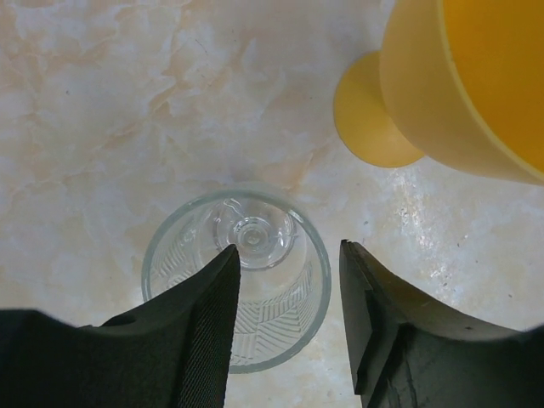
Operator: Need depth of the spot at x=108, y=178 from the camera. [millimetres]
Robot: Its depth is about 240 millimetres.
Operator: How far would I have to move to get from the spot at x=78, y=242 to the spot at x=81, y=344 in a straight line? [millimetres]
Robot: My estimate is 230 millimetres.
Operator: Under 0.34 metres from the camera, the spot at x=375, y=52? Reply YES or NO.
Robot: YES.
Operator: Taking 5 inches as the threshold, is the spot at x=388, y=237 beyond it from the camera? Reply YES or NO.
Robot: YES.
